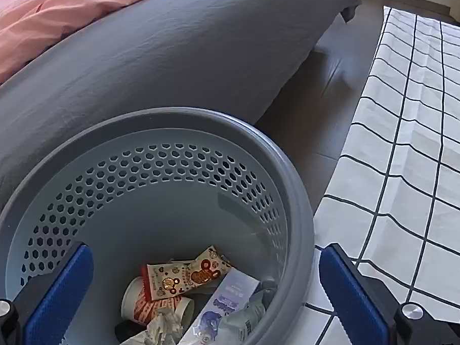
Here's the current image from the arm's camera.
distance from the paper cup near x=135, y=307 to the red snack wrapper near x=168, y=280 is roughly 5.8 cm
